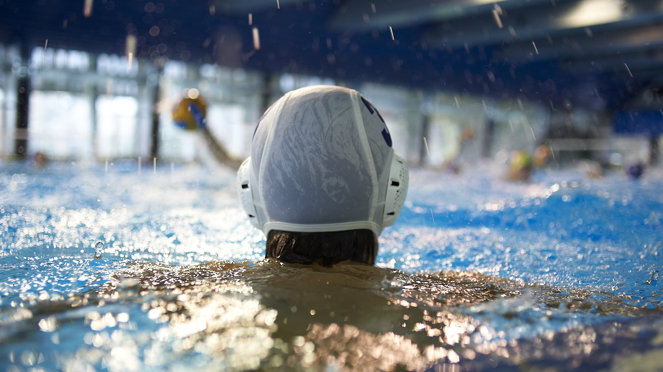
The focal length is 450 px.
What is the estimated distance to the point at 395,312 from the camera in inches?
46.4

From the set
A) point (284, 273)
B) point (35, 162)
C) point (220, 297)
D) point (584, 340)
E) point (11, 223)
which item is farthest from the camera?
point (35, 162)

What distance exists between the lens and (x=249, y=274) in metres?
1.51

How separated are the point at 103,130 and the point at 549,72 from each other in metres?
17.1

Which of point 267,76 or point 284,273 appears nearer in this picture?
point 284,273

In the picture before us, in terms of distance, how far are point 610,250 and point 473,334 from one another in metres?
2.56

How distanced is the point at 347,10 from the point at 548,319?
1129 cm

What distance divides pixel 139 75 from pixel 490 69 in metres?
12.6

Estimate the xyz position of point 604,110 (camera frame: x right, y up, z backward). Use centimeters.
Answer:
(1486, 413, -2434)

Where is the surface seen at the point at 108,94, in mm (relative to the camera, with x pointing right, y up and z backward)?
(-8458, 3474, -16938)

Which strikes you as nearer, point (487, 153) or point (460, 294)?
point (460, 294)

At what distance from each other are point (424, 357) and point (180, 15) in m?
12.2

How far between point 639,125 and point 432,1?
19661 mm

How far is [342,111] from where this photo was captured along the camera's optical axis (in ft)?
5.37

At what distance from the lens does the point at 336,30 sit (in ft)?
41.1

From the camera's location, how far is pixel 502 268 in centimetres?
251

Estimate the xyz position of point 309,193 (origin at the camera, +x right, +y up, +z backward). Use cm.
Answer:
(-8, -3, -159)

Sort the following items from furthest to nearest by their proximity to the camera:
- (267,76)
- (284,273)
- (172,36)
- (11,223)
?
(267,76), (172,36), (11,223), (284,273)

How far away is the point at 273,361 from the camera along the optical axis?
88 centimetres

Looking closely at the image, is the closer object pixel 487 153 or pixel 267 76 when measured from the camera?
pixel 267 76

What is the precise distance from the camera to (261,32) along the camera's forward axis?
40.6 ft

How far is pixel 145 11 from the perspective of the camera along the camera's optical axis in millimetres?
11016

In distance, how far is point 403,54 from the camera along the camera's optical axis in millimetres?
14430
